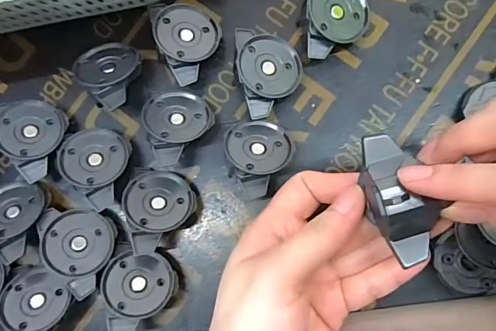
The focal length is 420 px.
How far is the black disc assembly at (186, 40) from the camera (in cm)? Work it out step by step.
Endpoints: (184, 4), (184, 87)
Physical size ≈ 5.5 cm
Size in pixels = 87 - 4 = 83 px
Distance from the camera = focal length × physical size / size in pixels = 420 × 5.5 / 83 = 27.8 cm
